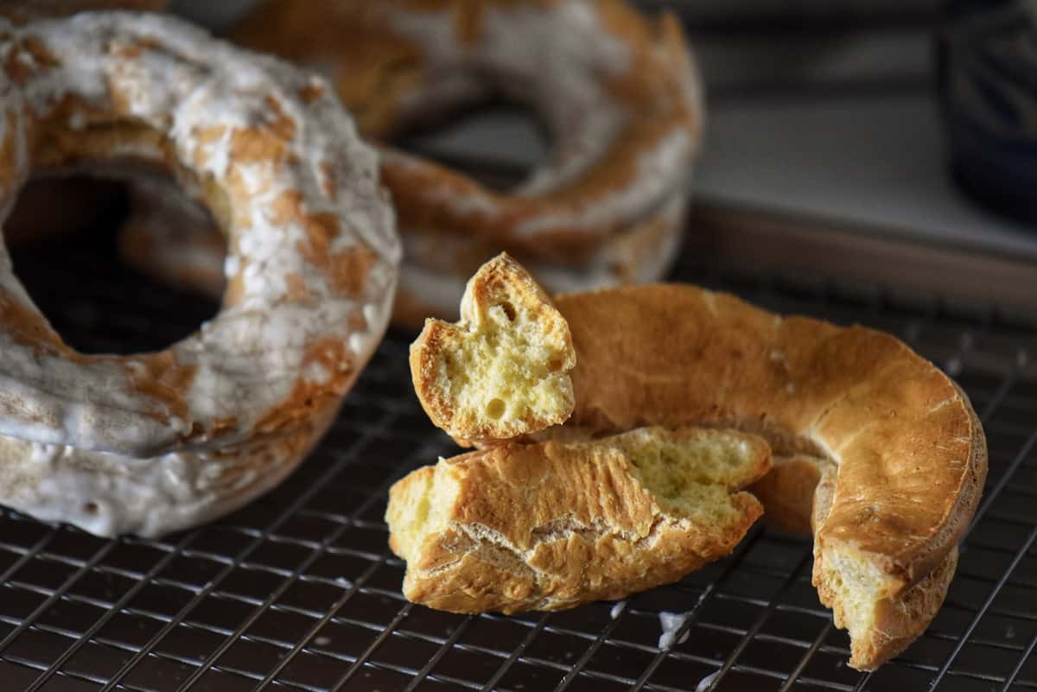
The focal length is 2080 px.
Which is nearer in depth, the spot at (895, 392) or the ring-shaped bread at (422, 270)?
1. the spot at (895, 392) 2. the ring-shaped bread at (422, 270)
1
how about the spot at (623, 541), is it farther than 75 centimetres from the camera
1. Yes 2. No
2
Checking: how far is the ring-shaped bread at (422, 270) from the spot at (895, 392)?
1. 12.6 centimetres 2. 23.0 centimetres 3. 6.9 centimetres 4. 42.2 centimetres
1
